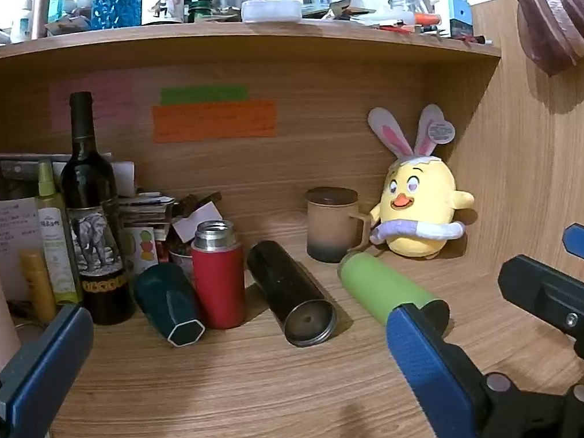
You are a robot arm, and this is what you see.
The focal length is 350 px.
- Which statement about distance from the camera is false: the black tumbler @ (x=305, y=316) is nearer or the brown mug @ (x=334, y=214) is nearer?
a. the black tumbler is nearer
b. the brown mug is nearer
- b. the brown mug is nearer
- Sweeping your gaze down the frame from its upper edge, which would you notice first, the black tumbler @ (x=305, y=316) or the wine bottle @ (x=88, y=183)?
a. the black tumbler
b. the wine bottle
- b. the wine bottle
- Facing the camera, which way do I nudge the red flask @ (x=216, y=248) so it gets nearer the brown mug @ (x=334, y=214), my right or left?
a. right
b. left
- b. left
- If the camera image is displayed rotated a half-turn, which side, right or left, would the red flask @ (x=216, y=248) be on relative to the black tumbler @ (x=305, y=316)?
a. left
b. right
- b. right
